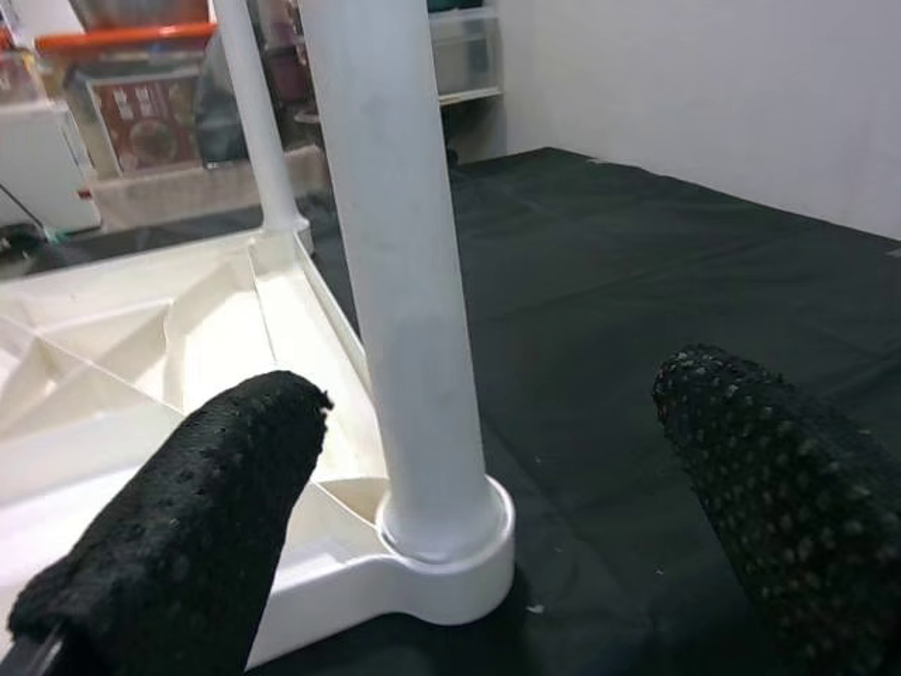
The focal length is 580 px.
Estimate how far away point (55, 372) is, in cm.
43.6
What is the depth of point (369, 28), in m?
0.156
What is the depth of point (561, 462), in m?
0.311
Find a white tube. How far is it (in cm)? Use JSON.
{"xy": [368, 45], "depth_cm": 15.7}
